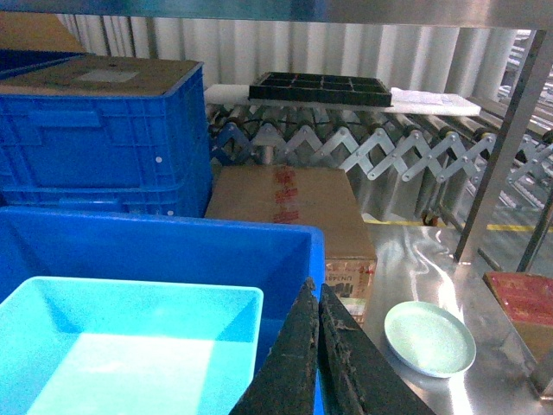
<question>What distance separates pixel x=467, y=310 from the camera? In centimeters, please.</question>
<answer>85.0 centimeters</answer>
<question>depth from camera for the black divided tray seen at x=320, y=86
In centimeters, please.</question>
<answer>127.7 centimeters</answer>
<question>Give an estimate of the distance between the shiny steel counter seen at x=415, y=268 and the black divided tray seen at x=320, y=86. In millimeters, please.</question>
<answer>732 millimeters</answer>
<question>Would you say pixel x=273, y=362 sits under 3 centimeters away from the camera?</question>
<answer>no</answer>
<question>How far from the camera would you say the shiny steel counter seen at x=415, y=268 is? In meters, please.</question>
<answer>0.976 meters</answer>
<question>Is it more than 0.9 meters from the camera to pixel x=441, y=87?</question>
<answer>yes</answer>
